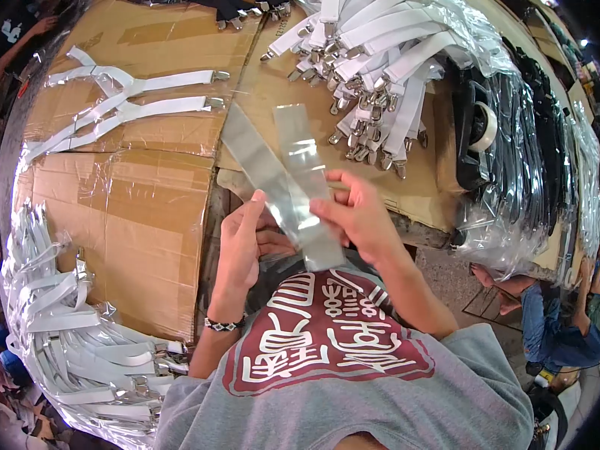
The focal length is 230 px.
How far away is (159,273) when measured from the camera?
32.5 cm

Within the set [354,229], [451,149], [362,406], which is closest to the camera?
[362,406]

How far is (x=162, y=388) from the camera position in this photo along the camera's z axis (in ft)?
0.947

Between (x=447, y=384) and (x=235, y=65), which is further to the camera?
(x=235, y=65)

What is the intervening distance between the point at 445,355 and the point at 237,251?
0.292 m

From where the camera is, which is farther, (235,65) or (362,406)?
(235,65)

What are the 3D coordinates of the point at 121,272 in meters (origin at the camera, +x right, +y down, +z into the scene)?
(-0.321, 0.085, 0.319)

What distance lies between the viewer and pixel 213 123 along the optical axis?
31.2 cm

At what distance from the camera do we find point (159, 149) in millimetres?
311

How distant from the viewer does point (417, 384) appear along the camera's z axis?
6.99 inches

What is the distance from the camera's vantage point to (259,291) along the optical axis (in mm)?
443

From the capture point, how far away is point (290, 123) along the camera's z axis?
1.080 feet

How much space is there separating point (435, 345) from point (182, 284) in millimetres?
386

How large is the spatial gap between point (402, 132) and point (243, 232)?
0.913ft

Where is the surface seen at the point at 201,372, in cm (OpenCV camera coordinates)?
(-14.9, 22.7, 27.8)

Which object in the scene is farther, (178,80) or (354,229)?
(178,80)

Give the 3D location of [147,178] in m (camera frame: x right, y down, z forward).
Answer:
(-0.247, -0.079, 0.312)

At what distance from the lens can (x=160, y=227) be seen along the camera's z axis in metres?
0.321

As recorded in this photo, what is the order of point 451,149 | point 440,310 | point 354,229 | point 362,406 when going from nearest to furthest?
point 362,406, point 354,229, point 440,310, point 451,149

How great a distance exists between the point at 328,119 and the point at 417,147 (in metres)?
0.169

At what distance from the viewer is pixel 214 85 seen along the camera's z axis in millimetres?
307

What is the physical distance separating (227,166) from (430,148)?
1.179 feet

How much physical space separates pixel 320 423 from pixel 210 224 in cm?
31.4
